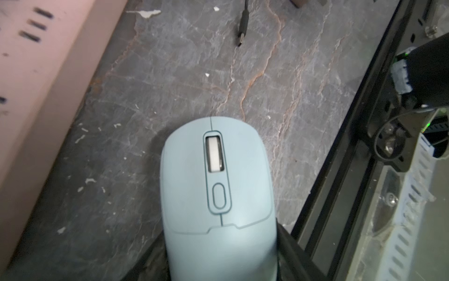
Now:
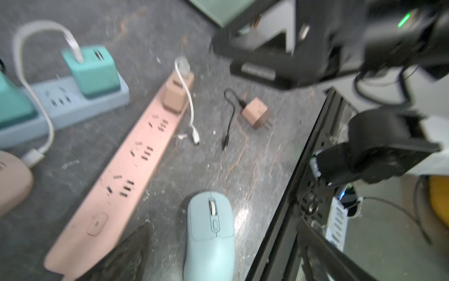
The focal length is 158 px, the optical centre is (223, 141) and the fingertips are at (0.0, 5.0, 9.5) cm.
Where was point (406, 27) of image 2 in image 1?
out of view
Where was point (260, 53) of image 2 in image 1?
out of view
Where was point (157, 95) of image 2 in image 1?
out of view
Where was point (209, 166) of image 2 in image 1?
[209, 76]
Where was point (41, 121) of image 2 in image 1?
out of view
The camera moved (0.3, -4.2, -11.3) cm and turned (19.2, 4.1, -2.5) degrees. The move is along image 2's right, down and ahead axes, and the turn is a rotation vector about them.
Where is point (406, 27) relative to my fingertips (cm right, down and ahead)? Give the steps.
Match in image 1: out of view, so can't triangulate
Depth ~ 11.5 cm
Right of the camera ~ 13.4 cm
Down from the camera ~ -7.7 cm
Offset = (right, down, depth) - fingertips = (13.4, -7.7, 11.5) - (0.0, 5.0, 9.5) = (13.4, -12.7, 2.0) cm
Between the fingers? no
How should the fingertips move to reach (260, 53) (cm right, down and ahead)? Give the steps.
Match in image 1: out of view, so can't triangulate
Depth ~ 11.3 cm
Right of the camera ~ 2.7 cm
Down from the camera ~ -5.9 cm
Offset = (right, down, depth) - fingertips = (2.7, -5.9, 11.3) - (0.0, 5.0, 9.5) = (2.7, -10.9, 1.8) cm
Between the fingers? no
